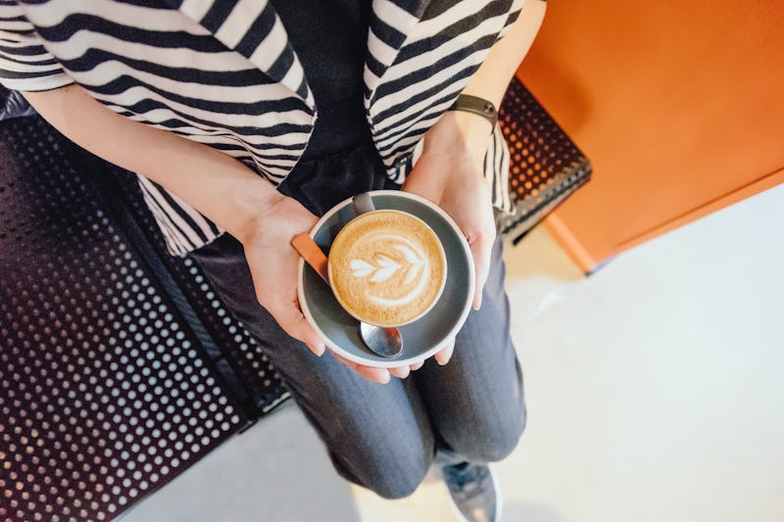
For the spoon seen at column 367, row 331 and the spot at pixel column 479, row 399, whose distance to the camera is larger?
The spot at pixel column 479, row 399 is deeper.
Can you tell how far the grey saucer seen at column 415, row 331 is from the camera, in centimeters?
60 centimeters or so.
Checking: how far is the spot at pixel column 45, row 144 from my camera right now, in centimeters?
79 centimeters, roughly.
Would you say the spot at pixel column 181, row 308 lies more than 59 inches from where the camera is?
no
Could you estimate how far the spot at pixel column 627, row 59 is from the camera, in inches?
Estimated at 32 inches.
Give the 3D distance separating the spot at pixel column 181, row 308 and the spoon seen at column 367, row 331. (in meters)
Straight line: 0.30 meters.
